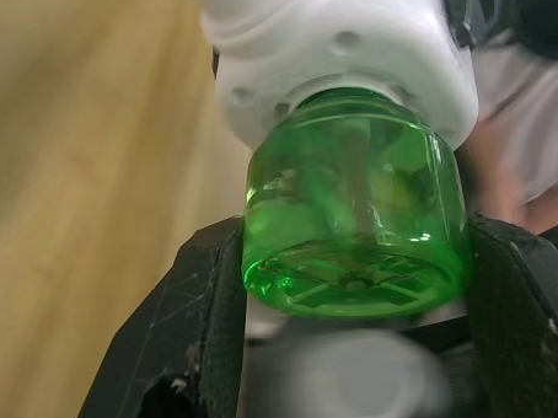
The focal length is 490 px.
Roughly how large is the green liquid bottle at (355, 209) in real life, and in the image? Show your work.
Physical size ≈ 4.6 cm
Edge pixels: (355, 87), (355, 319)
Size in the image = 319 - 87 = 232 px
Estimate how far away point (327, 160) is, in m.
0.080
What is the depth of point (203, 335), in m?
0.062
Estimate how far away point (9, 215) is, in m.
0.264
